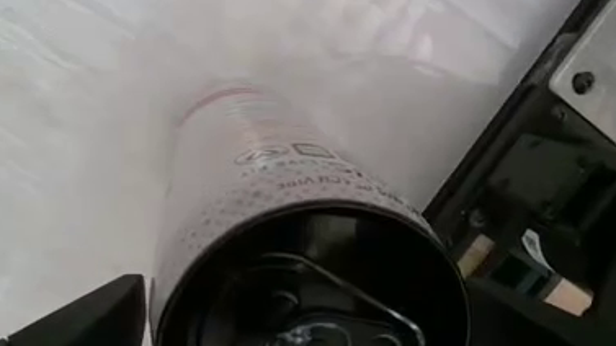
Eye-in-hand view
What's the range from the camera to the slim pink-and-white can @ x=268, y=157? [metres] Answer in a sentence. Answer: The camera is 0.099 meters from the slim pink-and-white can @ x=268, y=157.
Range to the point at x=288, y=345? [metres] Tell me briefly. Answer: Roughly 0.082 meters from the viewpoint.
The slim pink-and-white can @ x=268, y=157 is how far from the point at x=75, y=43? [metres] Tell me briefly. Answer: Around 0.144 meters.
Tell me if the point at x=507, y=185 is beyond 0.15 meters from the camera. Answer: Yes.
